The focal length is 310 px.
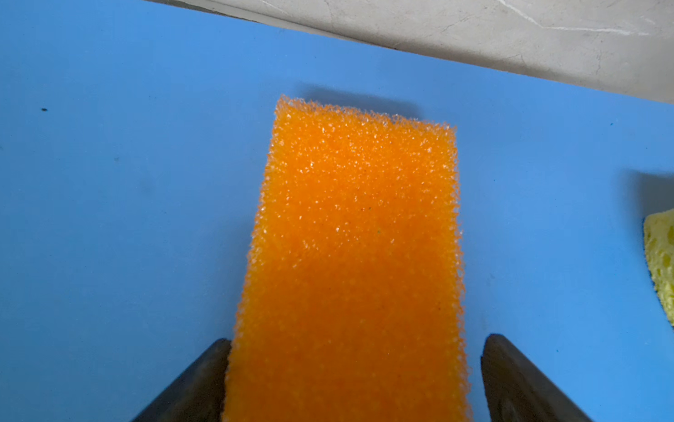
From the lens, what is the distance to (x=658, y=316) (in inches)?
4.90

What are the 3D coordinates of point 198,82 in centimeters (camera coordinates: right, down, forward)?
(-5.9, -5.2, 13.1)

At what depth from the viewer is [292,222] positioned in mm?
99

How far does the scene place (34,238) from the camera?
0.110 metres

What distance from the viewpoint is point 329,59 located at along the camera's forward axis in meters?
0.142

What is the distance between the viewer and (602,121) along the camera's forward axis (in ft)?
0.493

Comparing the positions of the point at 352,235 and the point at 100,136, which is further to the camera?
the point at 100,136

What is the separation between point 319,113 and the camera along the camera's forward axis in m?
0.111

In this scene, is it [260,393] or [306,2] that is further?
[306,2]

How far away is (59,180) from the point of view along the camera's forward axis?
0.115 meters

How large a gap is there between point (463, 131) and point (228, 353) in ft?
0.413

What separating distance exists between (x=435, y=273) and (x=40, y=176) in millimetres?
140

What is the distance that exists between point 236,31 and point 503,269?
0.506 ft

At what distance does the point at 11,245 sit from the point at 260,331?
0.088 meters

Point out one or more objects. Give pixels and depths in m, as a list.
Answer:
- orange sponge [358, 254]: 0.097 m

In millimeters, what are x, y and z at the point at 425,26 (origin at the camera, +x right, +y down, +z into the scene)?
(99, -192, 318)

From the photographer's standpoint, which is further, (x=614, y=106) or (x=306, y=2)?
(x=306, y=2)

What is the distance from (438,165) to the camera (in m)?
0.109
